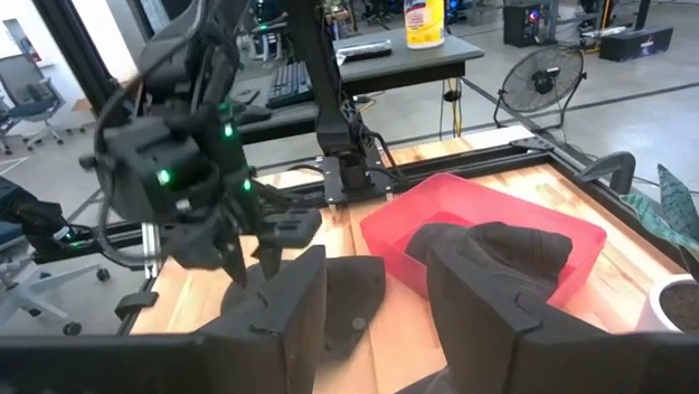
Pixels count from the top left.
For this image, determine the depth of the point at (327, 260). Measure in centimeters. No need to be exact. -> 53
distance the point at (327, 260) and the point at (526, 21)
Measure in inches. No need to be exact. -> 200
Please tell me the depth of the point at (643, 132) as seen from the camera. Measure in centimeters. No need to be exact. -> 241
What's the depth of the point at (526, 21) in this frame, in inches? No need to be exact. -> 176
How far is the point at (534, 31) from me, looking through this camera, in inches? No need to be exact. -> 177
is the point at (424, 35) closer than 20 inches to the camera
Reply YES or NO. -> NO
